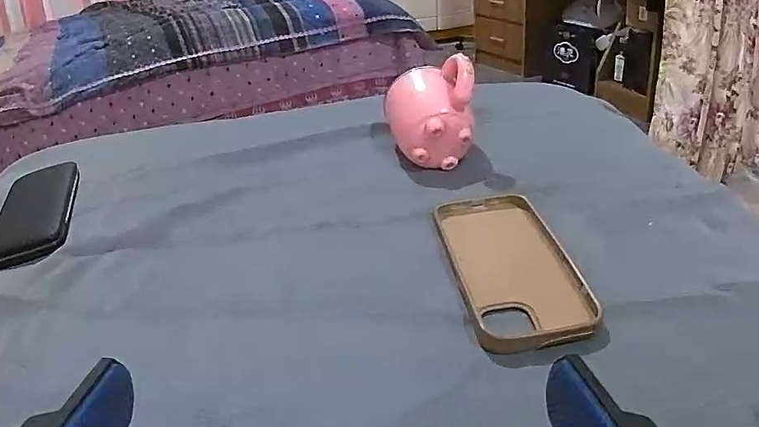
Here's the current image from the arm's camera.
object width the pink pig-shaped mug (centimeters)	7.8
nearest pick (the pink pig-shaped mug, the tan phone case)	tan phone case
